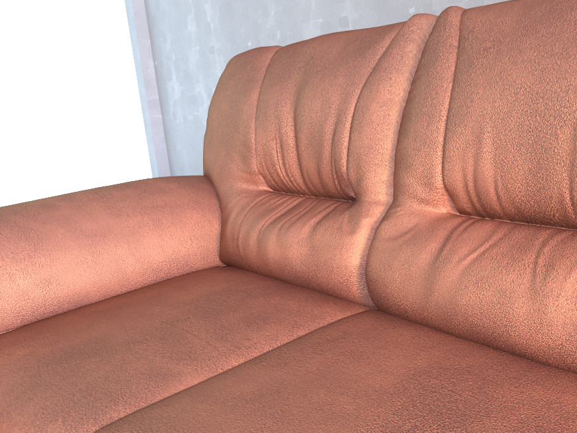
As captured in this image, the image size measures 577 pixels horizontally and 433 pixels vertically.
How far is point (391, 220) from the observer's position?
1.05 metres

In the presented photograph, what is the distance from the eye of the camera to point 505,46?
0.94 meters

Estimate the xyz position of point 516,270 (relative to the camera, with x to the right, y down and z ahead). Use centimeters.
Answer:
(32, 8, 84)

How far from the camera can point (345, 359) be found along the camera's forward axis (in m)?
0.88

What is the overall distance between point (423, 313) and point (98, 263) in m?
0.74

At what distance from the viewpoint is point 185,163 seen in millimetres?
3829

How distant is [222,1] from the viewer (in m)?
3.13

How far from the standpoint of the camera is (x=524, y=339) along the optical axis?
807 millimetres

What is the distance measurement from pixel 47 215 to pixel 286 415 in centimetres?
84

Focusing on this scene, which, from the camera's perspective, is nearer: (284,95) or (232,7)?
(284,95)

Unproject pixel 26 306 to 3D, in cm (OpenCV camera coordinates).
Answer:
(-54, 19, 122)

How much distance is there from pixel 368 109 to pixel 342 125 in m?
0.07

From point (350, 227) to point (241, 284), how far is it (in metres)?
0.29

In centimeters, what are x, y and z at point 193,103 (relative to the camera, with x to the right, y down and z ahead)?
(-58, -69, 359)

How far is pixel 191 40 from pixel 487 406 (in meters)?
3.11

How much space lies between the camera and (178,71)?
364 centimetres

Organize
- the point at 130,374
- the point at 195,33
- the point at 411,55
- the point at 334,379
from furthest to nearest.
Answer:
1. the point at 195,33
2. the point at 411,55
3. the point at 130,374
4. the point at 334,379

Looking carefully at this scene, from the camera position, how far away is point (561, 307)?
2.53 feet

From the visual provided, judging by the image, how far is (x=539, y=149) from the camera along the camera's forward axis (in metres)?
0.86

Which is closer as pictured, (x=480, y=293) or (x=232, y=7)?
(x=480, y=293)

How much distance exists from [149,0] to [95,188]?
2598 mm

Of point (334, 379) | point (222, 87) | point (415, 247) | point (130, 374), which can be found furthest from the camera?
point (222, 87)

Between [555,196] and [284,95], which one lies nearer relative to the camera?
[555,196]
